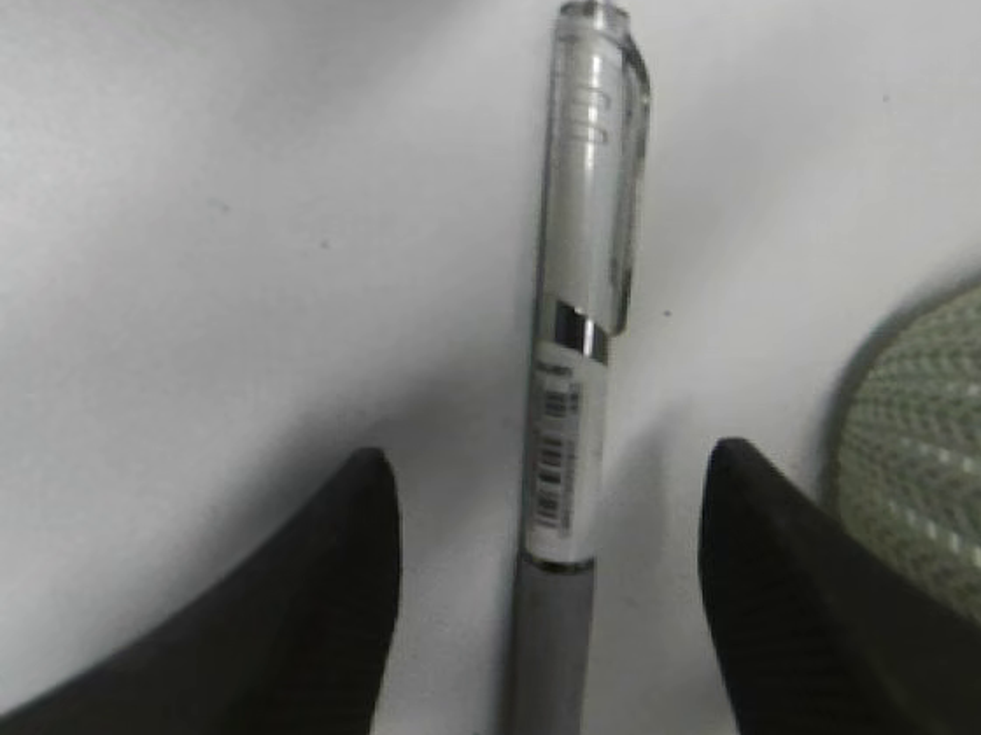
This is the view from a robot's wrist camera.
<question>how far r the fingers from the grey pen near (580, 401)</question>
<answer>1.8 cm</answer>
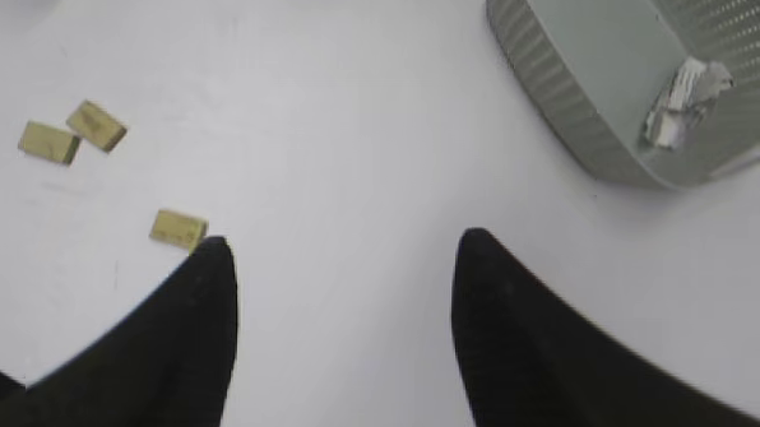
<question>how far r the fingers from the waste paper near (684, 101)
a) 41.1 cm b) 84.3 cm</question>
<answer>a</answer>
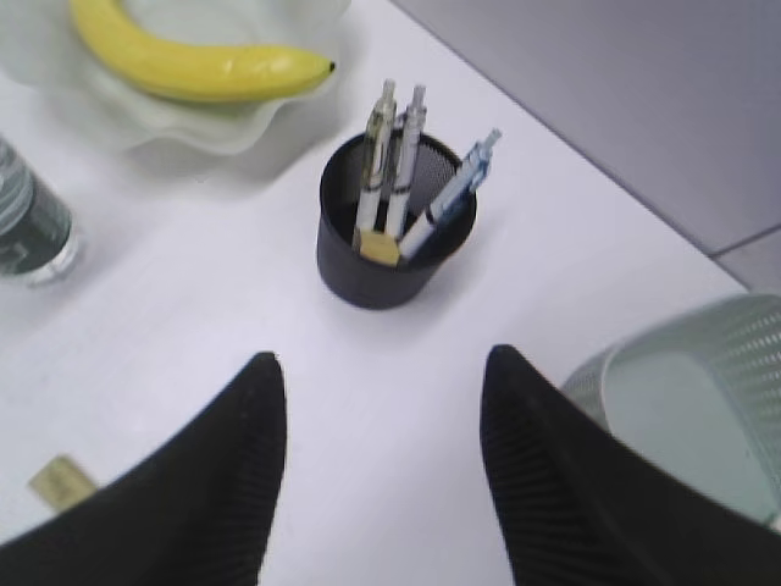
<question>how far r the fingers from the small yellow block near (380, 248)
a) 43.0 cm b) 82.0 cm c) 22.5 cm d) 156.4 cm</question>
<answer>c</answer>
